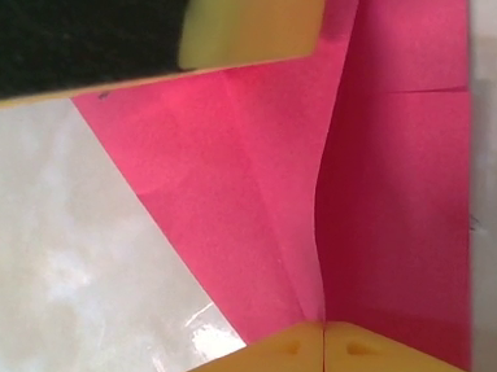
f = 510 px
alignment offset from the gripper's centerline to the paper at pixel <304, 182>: left by 0.4 cm / up by 2.3 cm
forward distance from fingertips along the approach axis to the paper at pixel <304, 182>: 2.1 cm
